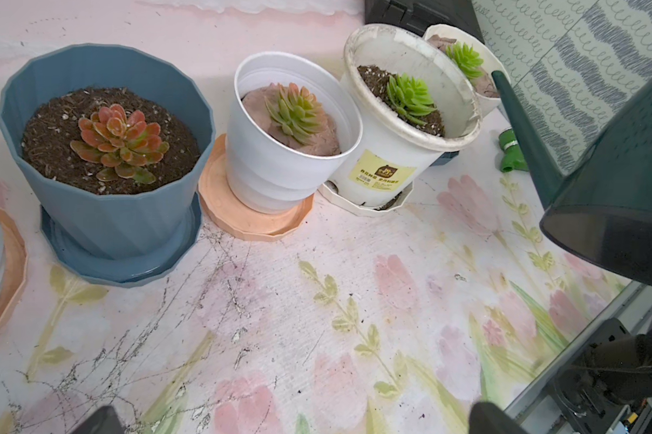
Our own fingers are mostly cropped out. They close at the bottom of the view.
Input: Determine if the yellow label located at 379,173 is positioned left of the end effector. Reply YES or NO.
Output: NO
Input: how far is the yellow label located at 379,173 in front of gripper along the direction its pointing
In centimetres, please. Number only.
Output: 32.2
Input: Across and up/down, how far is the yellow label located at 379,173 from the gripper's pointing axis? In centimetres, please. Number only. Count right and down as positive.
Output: 9.3, 5.3
